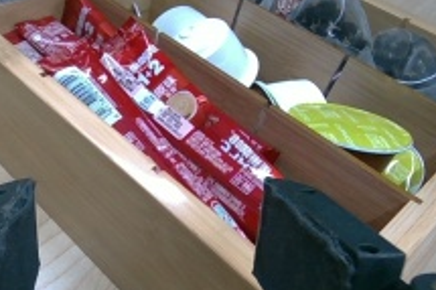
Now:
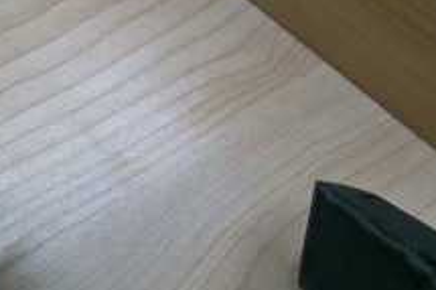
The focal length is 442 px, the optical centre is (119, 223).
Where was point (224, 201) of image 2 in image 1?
out of view
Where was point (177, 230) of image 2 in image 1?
out of view
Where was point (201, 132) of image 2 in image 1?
out of view
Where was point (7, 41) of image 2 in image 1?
out of view
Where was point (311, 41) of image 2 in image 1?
[118, 285]
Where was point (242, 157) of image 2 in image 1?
out of view
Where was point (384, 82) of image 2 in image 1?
out of view
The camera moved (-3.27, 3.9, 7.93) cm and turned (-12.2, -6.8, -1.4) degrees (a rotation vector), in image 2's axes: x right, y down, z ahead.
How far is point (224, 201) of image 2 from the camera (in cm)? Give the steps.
Match in image 1: out of view, so can't triangulate
Estimated depth ≈ 11.1 cm
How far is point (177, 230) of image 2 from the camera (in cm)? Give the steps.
Match in image 1: out of view, so can't triangulate
Estimated depth ≈ 10.8 cm
